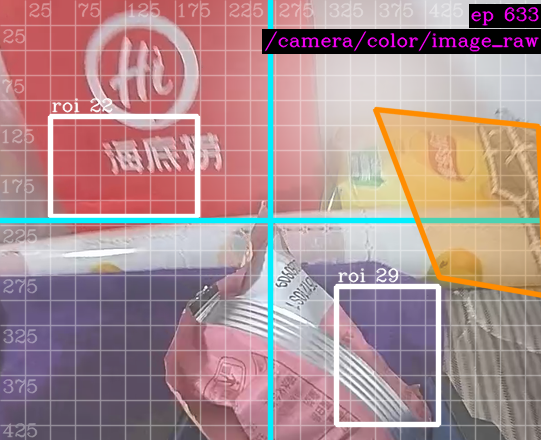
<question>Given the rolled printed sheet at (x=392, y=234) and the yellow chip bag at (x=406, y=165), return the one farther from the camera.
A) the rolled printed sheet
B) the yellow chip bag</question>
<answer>B</answer>
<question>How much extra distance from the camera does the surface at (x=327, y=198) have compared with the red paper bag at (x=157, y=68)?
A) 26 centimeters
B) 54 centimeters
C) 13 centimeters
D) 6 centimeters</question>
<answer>D</answer>
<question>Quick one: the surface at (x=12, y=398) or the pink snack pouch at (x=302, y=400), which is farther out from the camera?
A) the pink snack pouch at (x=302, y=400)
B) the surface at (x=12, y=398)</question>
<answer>B</answer>
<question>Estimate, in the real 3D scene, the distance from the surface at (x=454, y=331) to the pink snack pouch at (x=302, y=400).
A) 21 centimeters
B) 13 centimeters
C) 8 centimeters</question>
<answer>A</answer>
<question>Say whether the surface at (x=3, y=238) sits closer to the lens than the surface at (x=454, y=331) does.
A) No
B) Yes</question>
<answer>A</answer>
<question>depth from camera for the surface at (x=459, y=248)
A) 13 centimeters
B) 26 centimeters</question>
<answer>B</answer>
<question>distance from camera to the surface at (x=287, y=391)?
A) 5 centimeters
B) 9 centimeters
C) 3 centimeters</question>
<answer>B</answer>
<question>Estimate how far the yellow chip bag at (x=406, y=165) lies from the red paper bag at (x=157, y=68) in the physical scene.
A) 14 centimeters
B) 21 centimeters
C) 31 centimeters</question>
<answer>B</answer>
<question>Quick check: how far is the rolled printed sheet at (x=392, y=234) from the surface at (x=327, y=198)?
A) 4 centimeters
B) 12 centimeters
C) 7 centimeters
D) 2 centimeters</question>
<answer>C</answer>
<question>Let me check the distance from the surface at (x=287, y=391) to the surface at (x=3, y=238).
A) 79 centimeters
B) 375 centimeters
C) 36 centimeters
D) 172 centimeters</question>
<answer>C</answer>
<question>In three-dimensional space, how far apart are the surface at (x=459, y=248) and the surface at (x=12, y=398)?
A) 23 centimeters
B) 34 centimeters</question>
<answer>B</answer>
